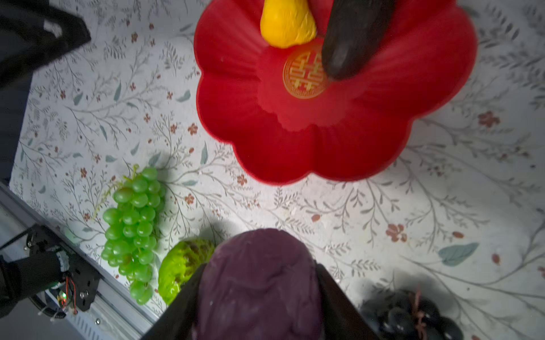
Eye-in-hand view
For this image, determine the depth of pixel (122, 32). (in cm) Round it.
33 centimetres
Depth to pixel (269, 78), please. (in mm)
241 millimetres
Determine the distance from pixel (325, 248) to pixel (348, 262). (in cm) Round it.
3 centimetres
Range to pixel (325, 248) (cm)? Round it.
22 centimetres
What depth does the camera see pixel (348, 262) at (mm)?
208 millimetres
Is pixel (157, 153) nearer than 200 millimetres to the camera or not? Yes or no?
no
